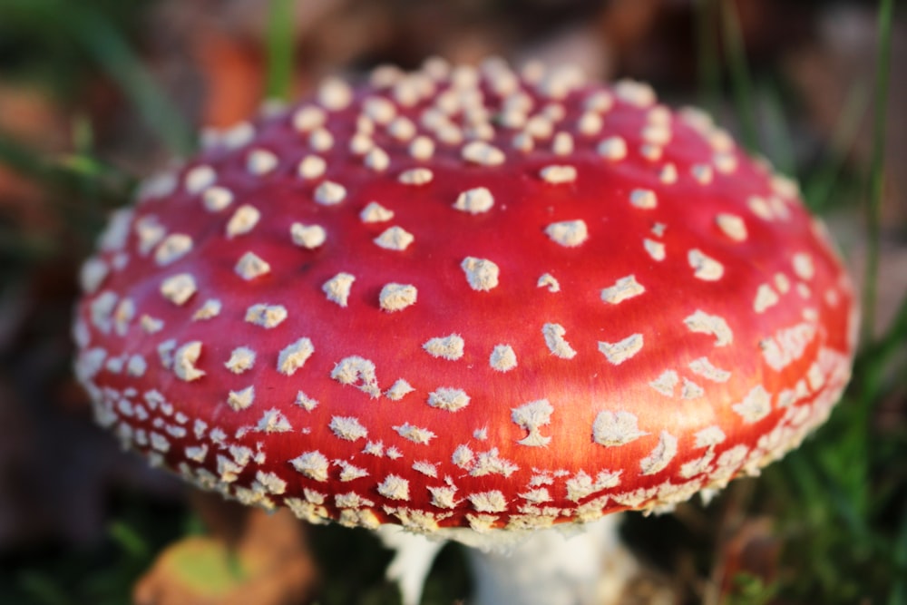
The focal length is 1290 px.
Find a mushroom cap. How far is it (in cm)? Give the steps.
Position in the image: (466, 305)
Opposite edges: (80, 316), (853, 299)
Size in pixels = √((853 - 80)² + (316 - 299)²) = 773 px
True size ≈ 12.0 cm
Distance from the camera = focal length · true size / size in pixels = 1290 · 12.0 / 773 = 20.0 cm
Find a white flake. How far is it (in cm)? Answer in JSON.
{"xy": [616, 428], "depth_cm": 18.8}
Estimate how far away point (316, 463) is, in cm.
19.0
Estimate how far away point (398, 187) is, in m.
0.211
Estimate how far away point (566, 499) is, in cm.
19.1
